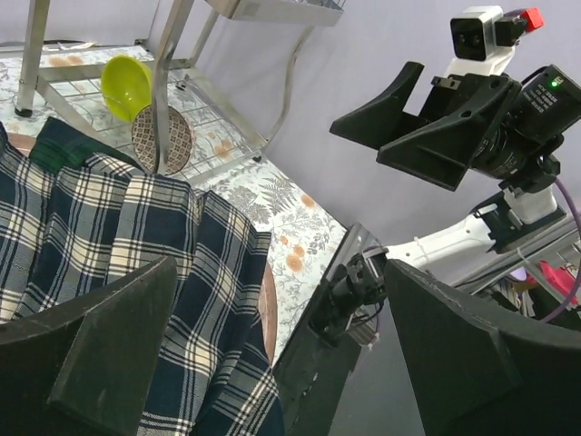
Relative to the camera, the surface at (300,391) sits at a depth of 55.0 cm.
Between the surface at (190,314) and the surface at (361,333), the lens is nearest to the surface at (190,314).
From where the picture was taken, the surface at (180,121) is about 56.3 cm away.
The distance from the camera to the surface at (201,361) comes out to 33.6 cm.
